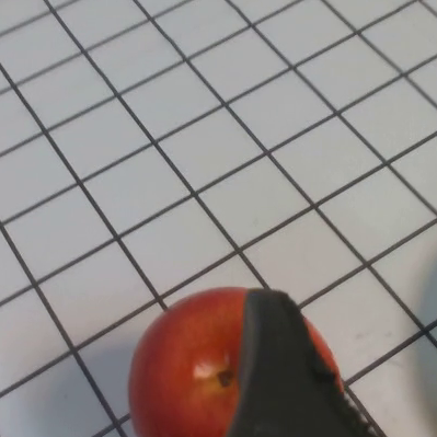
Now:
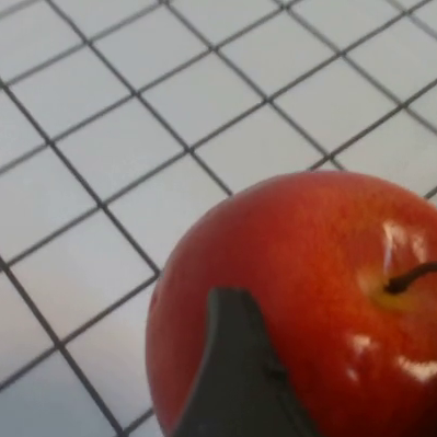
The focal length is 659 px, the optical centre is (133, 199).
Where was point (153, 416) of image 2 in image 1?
hidden
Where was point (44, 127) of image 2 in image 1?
[149, 129]
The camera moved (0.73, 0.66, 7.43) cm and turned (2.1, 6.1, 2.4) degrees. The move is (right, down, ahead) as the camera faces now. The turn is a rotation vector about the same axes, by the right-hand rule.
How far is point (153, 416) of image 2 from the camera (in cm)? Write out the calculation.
In image 1: hidden, so can't triangulate
Estimated depth ≈ 22.9 cm
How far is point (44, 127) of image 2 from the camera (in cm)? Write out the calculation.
In image 1: (149, 129)
Lens distortion: small
Corrected for the turn = (149, 129) rotated by (-2.1, -6.1, -2.4) degrees = (76, 154)
Shift in x = 76 - 44 = 32 px
Pixels from centre = 76 - 133 = -57 px
Depth = (focal length × move right - pixels from centre × move ahead) / shift = (659 × 0.73 - (-57) × 7.43) / 32 = (481.07 - (-423.51)) / 32 = 904.58 / 32 = 28.3 cm
